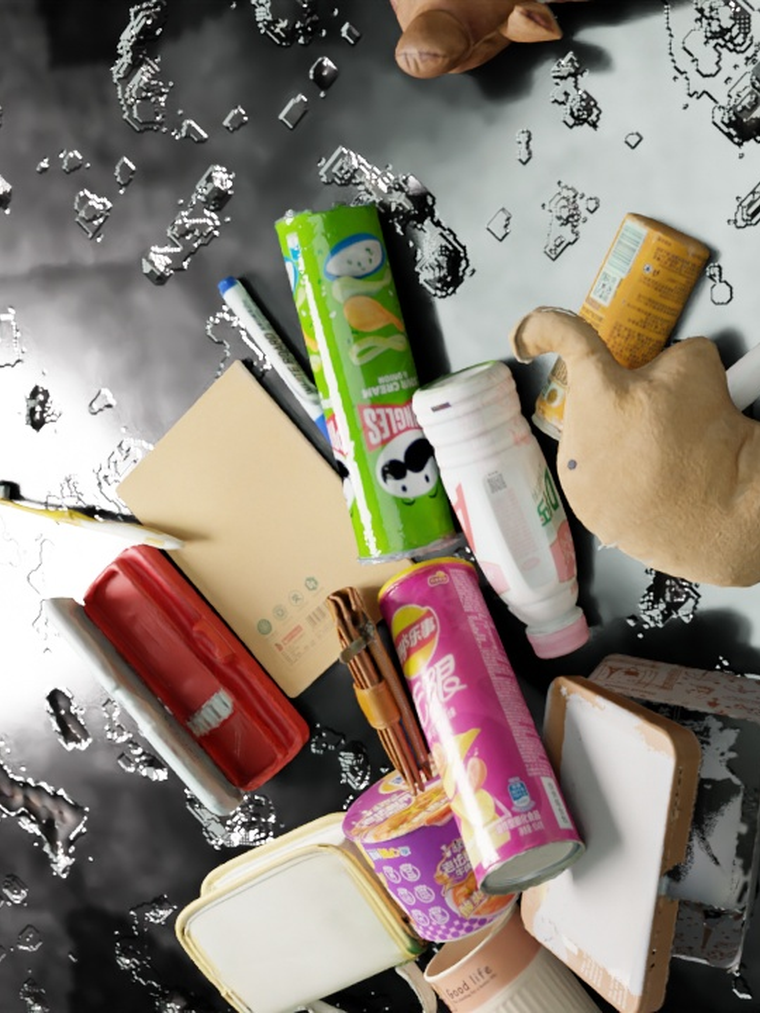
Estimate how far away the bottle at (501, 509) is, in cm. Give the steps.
Edge pixels: (453, 373), (568, 654)
True size parallel to the image plane ~ 19.9 cm
Size in the image = sqrt((568 - 453)**2 + (654 - 373)**2) = 304 px
Focal length ~ 1290 px
Depth = focal length * true size / size in the image = 1290 * 19.9 / 304 = 84.4 cm
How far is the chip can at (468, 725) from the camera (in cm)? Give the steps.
Edge pixels: (411, 566), (537, 885)
True size parallel to the image plane ~ 22.0 cm
Size in the image = sqrt((537 - 411)**2 + (885 - 566)**2) = 343 px
Depth = focal length * true size / size in the image = 1290 * 22.0 / 343 = 82.7 cm
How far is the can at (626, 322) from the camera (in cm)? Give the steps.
Edge pixels: (663, 223), (554, 439)
True size parallel to the image plane ~ 15.3 cm
Size in the image = sqrt((663 - 554)**2 + (439 - 223)**2) = 242 px
Depth = focal length * true size / size in the image = 1290 * 15.3 / 242 = 81.6 cm
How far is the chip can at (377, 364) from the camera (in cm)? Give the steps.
Edge pixels: (324, 210), (412, 559)
True size parallel to the image plane ~ 24.0 cm
Size in the image = sqrt((412 - 324)**2 + (559 - 210)**2) = 360 px
Depth = focal length * true size / size in the image = 1290 * 24.0 / 360 = 86.0 cm
